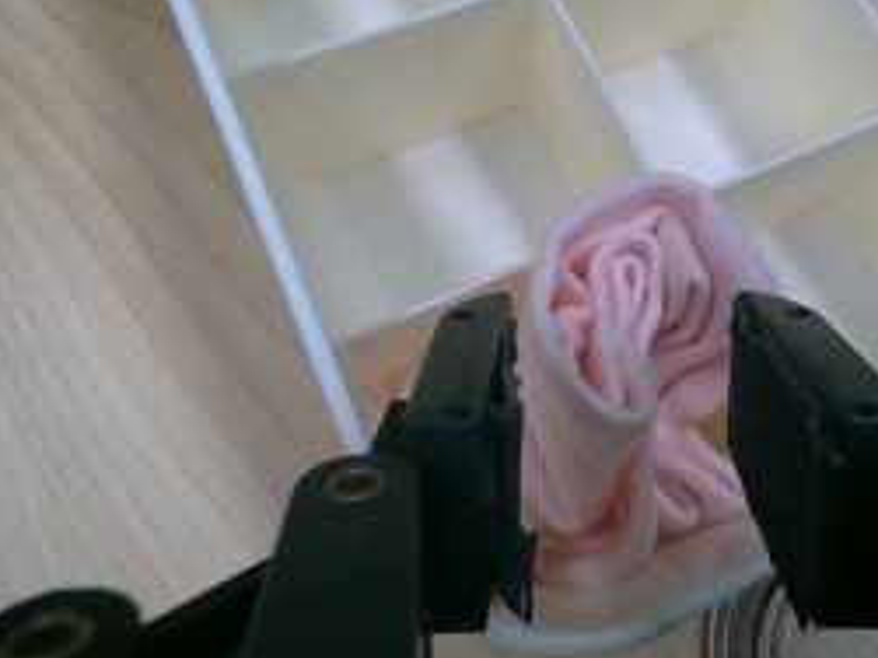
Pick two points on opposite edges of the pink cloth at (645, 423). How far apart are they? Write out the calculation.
True span ≈ 6.4 cm
Opposite edges: (645, 180), (645, 558)
Span in the image = 558 - 180 = 378 px
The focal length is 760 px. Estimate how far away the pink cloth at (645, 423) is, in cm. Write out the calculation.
Depth = focal length * true span / span in the image = 760 * 6.4 / 378 = 12.9 cm
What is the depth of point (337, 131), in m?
0.174
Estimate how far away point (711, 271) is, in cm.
12.1
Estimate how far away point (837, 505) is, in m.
0.071
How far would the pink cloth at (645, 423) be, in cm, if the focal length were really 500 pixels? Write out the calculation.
Depth = focal length * true span / span in the image = 500 * 6.4 / 378 = 8.5 cm
